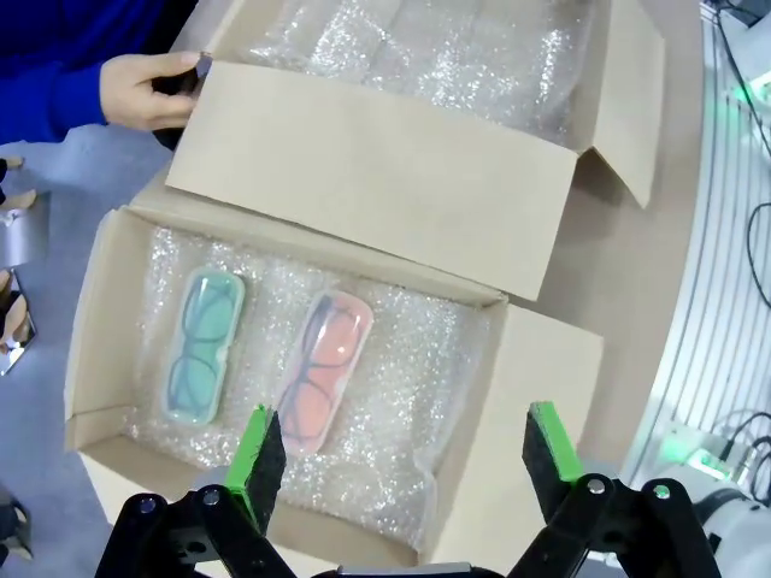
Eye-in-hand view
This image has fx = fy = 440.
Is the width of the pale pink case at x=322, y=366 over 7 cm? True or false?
False
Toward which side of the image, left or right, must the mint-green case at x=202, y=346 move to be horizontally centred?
right
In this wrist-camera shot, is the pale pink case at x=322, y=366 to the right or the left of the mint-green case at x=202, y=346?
right
